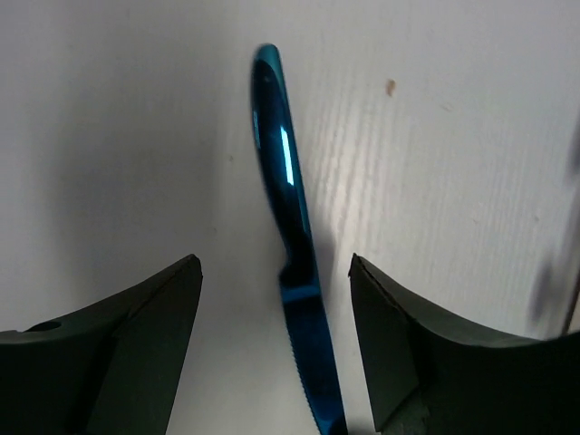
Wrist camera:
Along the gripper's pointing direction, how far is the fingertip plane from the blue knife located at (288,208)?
1.1 in
